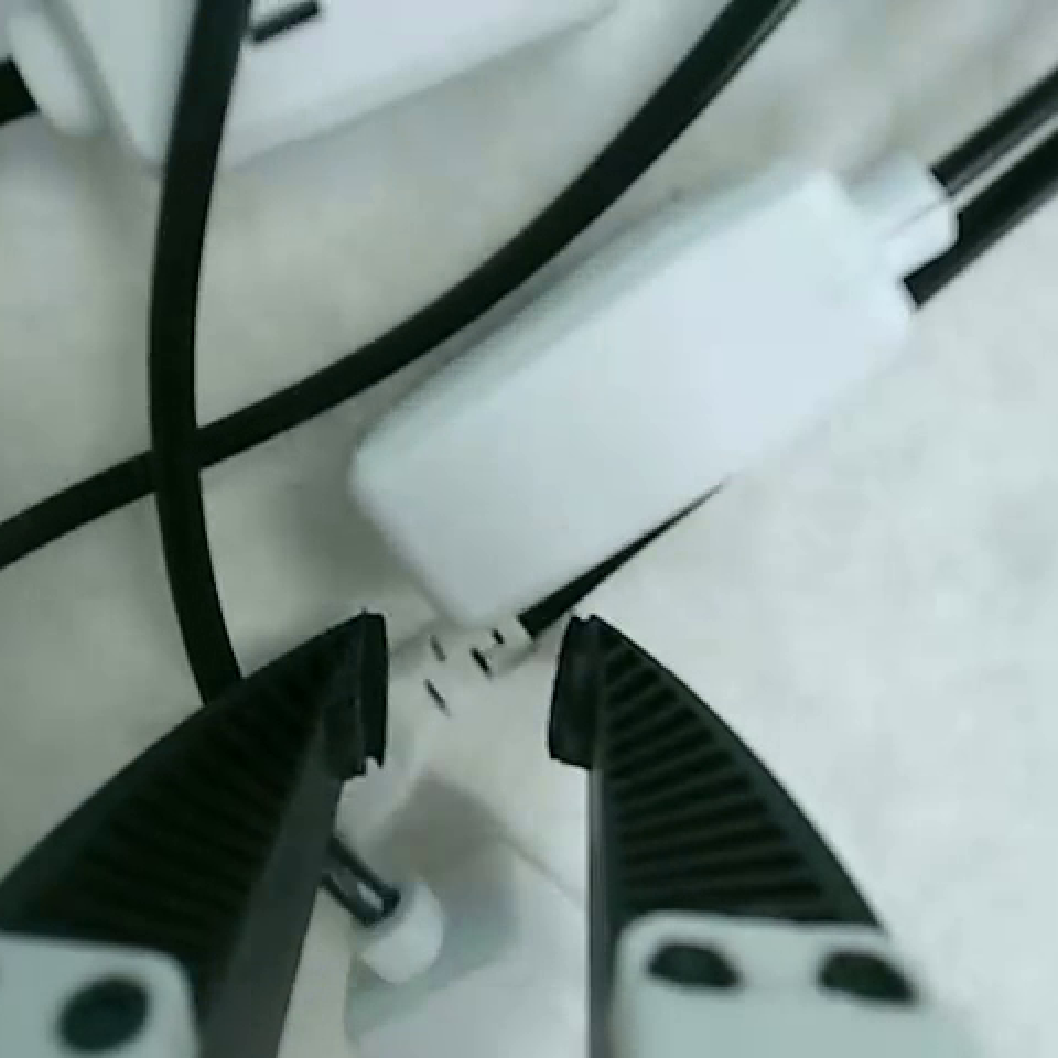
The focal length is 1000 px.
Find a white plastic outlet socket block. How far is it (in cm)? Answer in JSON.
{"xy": [728, 320], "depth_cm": 9.1}
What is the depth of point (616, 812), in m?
0.095
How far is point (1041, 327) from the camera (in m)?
0.106
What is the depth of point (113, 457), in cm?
12.3
